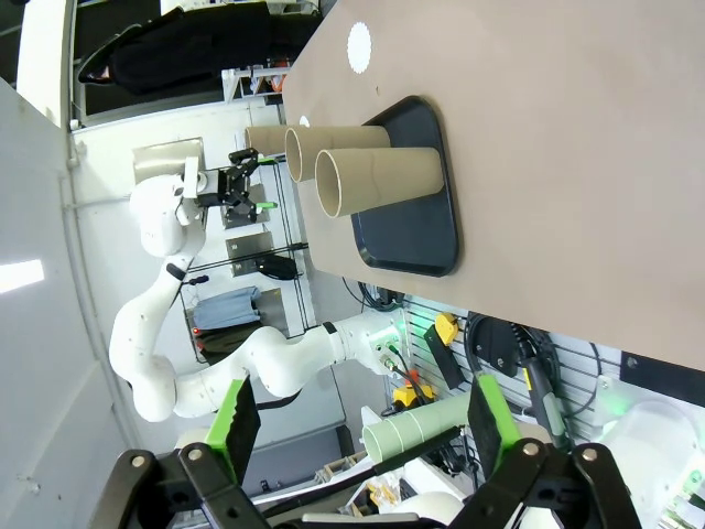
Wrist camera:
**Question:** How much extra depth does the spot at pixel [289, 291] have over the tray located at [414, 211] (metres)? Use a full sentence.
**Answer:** Compared with the tray located at [414, 211], the spot at pixel [289, 291] is farther from the lens by 3.89 m.

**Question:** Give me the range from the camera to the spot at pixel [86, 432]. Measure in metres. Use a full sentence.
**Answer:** Looking through the camera, the spot at pixel [86, 432] is about 2.69 m away.

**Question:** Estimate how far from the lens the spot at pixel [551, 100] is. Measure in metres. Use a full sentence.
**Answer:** From the lens, the spot at pixel [551, 100] is about 0.33 m away.

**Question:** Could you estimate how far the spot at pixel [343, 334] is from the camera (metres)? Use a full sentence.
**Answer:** Measured from the camera, the spot at pixel [343, 334] is 1.04 m away.

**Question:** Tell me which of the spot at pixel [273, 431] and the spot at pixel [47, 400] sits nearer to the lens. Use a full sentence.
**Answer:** Of the spot at pixel [273, 431] and the spot at pixel [47, 400], the lower depth value goes to the spot at pixel [47, 400].

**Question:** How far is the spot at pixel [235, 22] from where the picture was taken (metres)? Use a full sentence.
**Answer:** The camera sees the spot at pixel [235, 22] at a depth of 1.93 m.

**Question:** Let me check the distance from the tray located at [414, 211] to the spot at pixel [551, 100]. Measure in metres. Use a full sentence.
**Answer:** Going straight from the tray located at [414, 211] to the spot at pixel [551, 100] covers 0.31 m.

